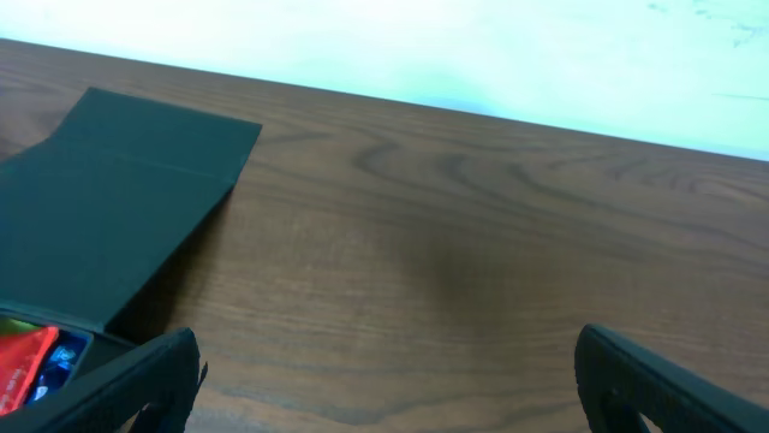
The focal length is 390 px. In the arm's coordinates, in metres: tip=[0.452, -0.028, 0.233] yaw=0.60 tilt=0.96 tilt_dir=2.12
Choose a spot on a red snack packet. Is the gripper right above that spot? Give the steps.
Red snack packet: pixel (25, 347)
Spot straight below the gripper: (360, 415)
Error right in the picture ≈ -0.229 m
Error up in the picture ≈ 0.037 m
Picture right, in the arm's axes = (cos(yaw), sin(yaw)) = (cos(0.60), sin(0.60)) = (0.825, 0.565)
Picture up, in the arm's axes = (-sin(yaw), cos(yaw)) = (-0.565, 0.825)
Move = error right × picture right + error up × picture up = -0.229 × (0.825, 0.565) + 0.037 × (-0.565, 0.825) = (-0.210, -0.099) m
New position = tip + move = (0.452, -0.028) + (-0.210, -0.099) = (0.242, -0.127) m
Length of the move = √((-0.210)² + (-0.099)²) = 0.232 m
Lined up (within 0.02 m)? 0.232 ≥ 0.02, so no
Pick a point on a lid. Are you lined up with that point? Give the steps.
Lid: pixel (111, 191)
Spot straight below the gripper: (360, 415)
Error right in the picture ≈ -0.236 m
Error up in the picture ≈ 0.180 m
Picture right, in the arm's axes = (cos(yaw), sin(yaw)) = (cos(0.60), sin(0.60)) = (0.825, 0.565)
Picture up, in the arm's axes = (-sin(yaw), cos(yaw)) = (-0.565, 0.825)
Move = error right × picture right + error up × picture up = -0.236 × (0.825, 0.565) + 0.180 × (-0.565, 0.825) = (-0.296, 0.015) m
New position = tip + move = (0.452, -0.028) + (-0.296, 0.015) = (0.156, -0.013) m
Length of the move = √((-0.296)² + 0.015²) = 0.296 m
Lined up (within 0.02 m)? 0.296 ≥ 0.02, so no
